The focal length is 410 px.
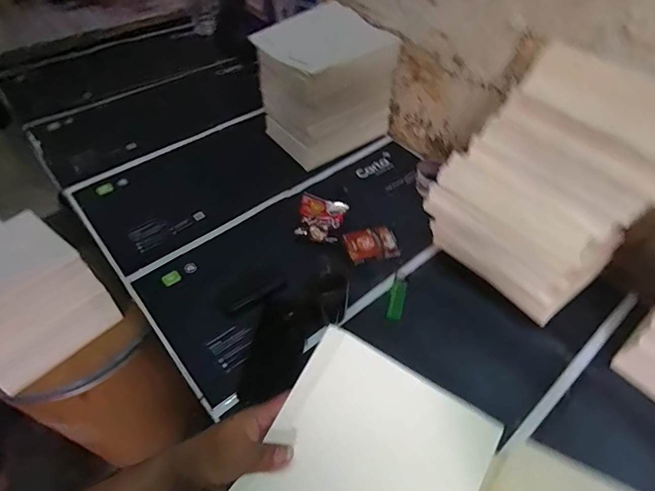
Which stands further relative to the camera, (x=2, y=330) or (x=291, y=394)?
(x=2, y=330)

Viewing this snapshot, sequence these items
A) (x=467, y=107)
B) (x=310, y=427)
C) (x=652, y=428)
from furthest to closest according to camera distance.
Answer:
(x=467, y=107) > (x=652, y=428) > (x=310, y=427)

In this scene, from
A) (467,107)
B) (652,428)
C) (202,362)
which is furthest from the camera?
(467,107)

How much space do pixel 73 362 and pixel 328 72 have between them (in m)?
0.751

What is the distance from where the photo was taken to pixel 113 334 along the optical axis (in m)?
0.893

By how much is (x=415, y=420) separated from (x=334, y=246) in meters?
0.413

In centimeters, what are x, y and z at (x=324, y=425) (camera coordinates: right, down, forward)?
(-0.1, 16.3, 37.0)

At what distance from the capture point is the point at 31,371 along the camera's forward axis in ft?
2.753

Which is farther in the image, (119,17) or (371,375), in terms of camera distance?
(119,17)

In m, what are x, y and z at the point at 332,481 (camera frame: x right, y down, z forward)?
(0.006, 0.202, 0.351)

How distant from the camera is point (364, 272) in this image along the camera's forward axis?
2.221ft

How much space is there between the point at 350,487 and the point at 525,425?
28.4 centimetres

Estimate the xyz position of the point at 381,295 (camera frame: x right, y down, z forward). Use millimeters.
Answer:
(89, 80, 650)

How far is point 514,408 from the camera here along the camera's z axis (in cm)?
51.5

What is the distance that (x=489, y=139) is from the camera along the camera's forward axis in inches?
20.88

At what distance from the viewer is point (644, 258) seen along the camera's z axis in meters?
0.569

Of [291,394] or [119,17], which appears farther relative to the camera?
[119,17]

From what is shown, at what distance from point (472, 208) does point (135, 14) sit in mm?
1226

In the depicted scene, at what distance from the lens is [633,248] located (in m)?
0.578

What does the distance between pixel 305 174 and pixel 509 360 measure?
53.5cm

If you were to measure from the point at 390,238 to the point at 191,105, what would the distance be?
2.498ft

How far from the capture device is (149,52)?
133.3cm

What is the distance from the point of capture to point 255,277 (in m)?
0.662
